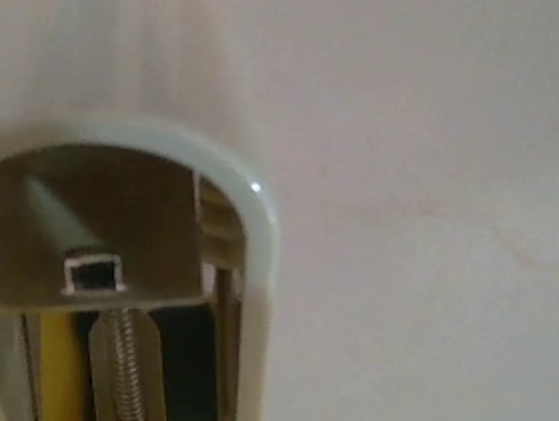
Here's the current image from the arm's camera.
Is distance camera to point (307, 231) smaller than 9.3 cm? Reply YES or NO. NO
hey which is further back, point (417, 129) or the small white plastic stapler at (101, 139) point (417, 129)
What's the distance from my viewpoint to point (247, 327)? ~6.1 cm
